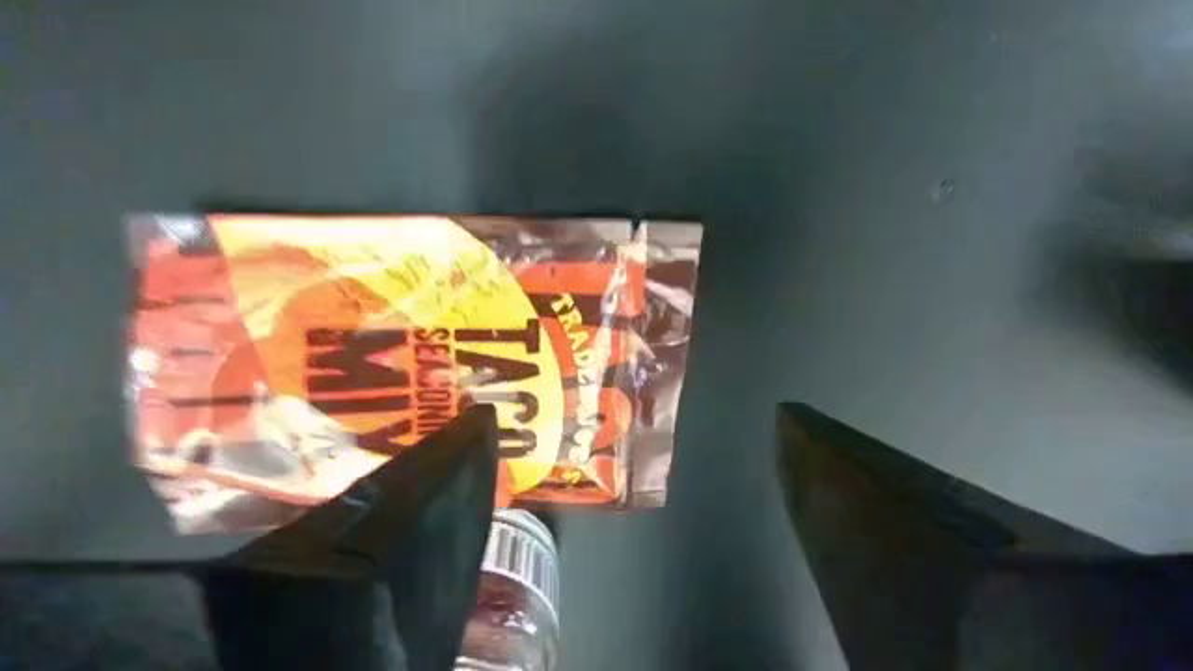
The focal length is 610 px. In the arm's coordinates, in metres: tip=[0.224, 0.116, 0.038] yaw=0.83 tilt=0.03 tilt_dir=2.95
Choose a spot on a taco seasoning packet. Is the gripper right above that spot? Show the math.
Taco seasoning packet: pixel (399, 364)
Where the gripper would land: (644, 351)
Gap right in the image ≈ -0.057 m
Gap up in the image ≈ -0.001 m
Image right, in the arm's axes = (cos(yaw), sin(yaw)) = (cos(0.83), sin(0.83)) = (0.675, 0.738)
Image up, in the arm's axes = (-sin(yaw), cos(yaw)) = (-0.738, 0.675)
Move = gap right * image right + gap up * image up = -0.057 * (0.675, 0.738) + (-0.001) * (-0.738, 0.675) = (-0.038, -0.043) m
Goal = tip + move = (0.224, 0.116) + (-0.038, -0.043) = (0.186, 0.073) m
Length of the move = sqrt((-0.038)^2 + (-0.043)^2) = 0.057 m
Lined up (within 0.02 m)? 0.057 >= 0.02, so no
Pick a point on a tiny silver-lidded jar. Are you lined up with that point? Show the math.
Tiny silver-lidded jar: pixel (507, 595)
Where the gripper would land: (644, 351)
Gap right in the image ≈ -0.031 m
Gap up in the image ≈ -0.050 m
Image right, in the arm's axes = (cos(yaw), sin(yaw)) = (cos(0.83), sin(0.83)) = (0.675, 0.738)
Image up, in the arm's axes = (-sin(yaw), cos(yaw)) = (-0.738, 0.675)
Move = gap right * image right + gap up * image up = -0.031 * (0.675, 0.738) + (-0.050) * (-0.738, 0.675) = (0.016, -0.057) m
Goal = tip + move = (0.224, 0.116) + (0.016, -0.057) = (0.240, 0.059) m
Length of the move = sqrt(0.016^2 + (-0.057)^2) = 0.059 m
Lined up (within 0.02 m)? 0.059 >= 0.02, so no
